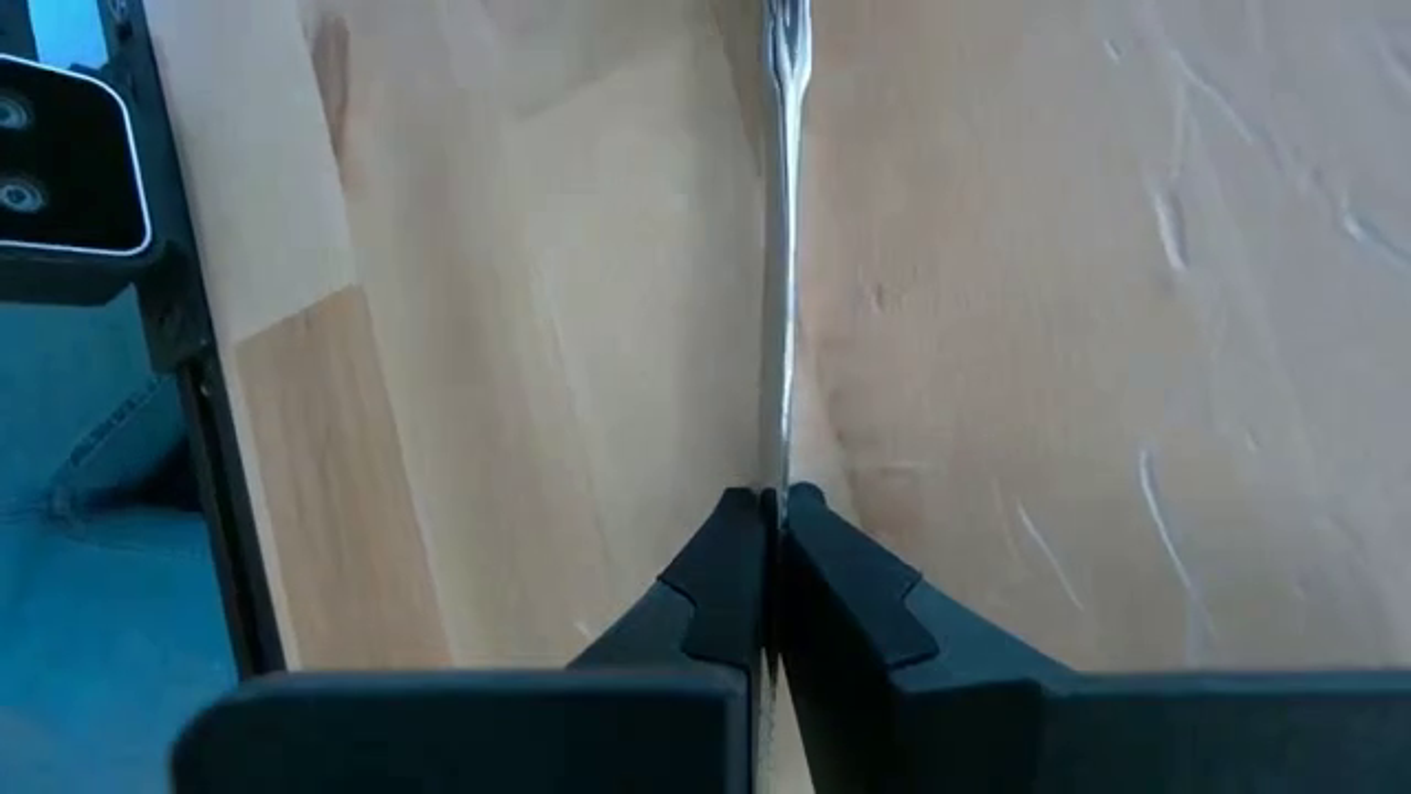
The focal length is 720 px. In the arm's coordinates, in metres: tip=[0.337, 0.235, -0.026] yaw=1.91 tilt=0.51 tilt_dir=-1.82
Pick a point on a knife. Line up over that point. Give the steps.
Knife: at (777, 451)
Where the gripper would land: (790, 510)
Gap right in the picture ≈ -0.003 m
Gap up in the picture ≈ 0.010 m
Picture right, in the arm's axes = (cos(yaw), sin(yaw)) = (cos(1.91), sin(1.91)) = (-0.333, 0.943)
Picture up, in the arm's axes = (-sin(yaw), cos(yaw)) = (-0.943, -0.333)
Move = gap right × picture right + gap up × picture up = -0.003 × (-0.333, 0.943) + 0.010 × (-0.943, -0.333) = (-0.008, -0.006) m
New position = tip + move = (0.337, 0.235) + (-0.008, -0.006) = (0.329, 0.229) m
Length of the move = √((-0.008)² + (-0.006)²) = 0.010 m
Lined up before the move (within 0.02 m)? 0.010 < 0.02, so yes
